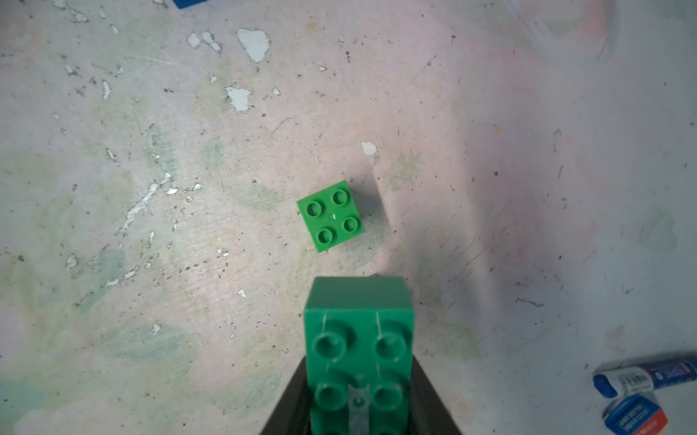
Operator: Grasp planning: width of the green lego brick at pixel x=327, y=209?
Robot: 0.030m
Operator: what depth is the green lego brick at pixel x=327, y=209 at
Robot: 0.143m
